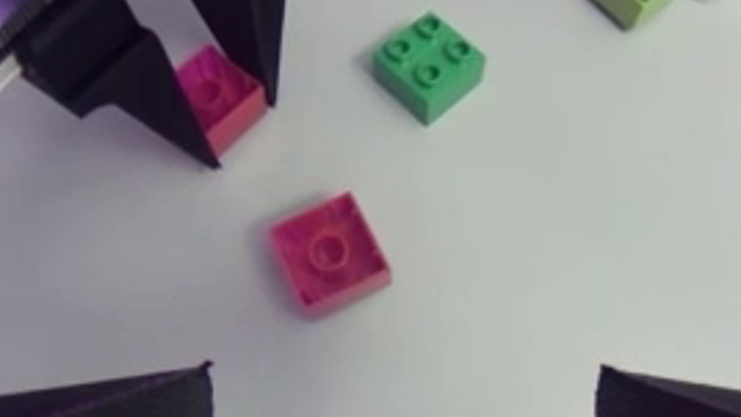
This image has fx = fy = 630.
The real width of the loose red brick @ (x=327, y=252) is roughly 3.5 cm.
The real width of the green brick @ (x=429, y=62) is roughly 3.7 cm.
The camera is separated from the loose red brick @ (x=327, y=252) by 21.3 cm.
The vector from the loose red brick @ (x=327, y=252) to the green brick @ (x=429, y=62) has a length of 8.3 cm.
